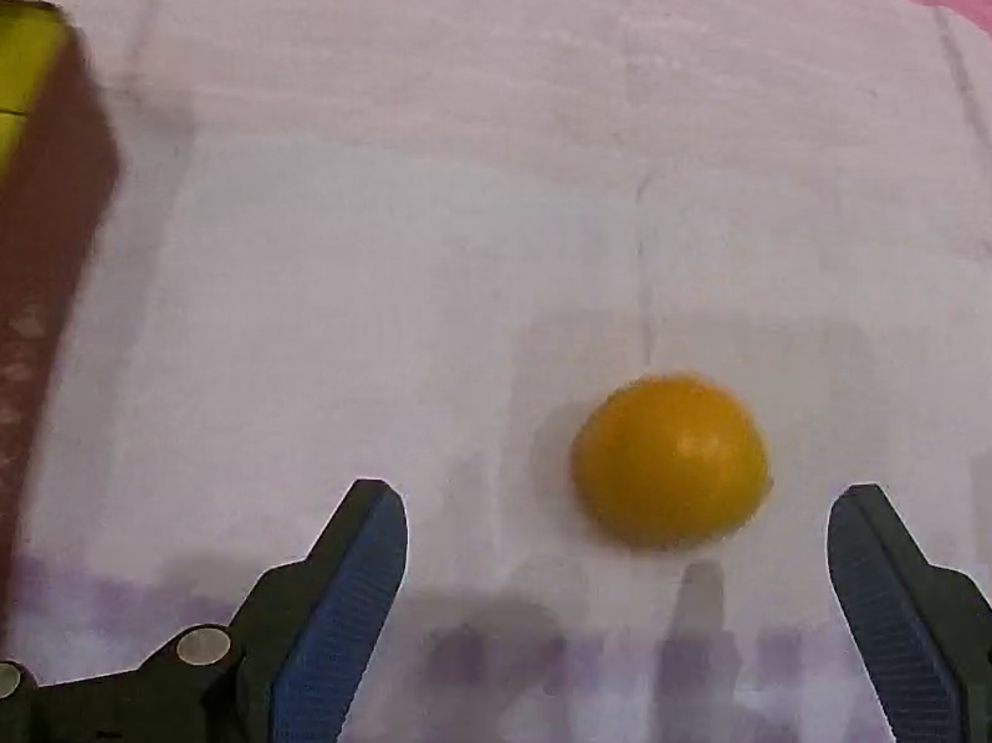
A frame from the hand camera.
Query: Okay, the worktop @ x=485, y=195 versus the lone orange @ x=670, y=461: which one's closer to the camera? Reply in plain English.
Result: That's the lone orange.
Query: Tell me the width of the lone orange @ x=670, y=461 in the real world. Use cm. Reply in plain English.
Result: Roughly 4.3 centimeters.
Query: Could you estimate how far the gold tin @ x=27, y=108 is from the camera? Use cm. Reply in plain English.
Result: The gold tin @ x=27, y=108 sits about 12.0 centimeters away.
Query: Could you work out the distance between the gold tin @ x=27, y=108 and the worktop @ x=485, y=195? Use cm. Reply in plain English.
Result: The distance is about 11.8 centimeters.
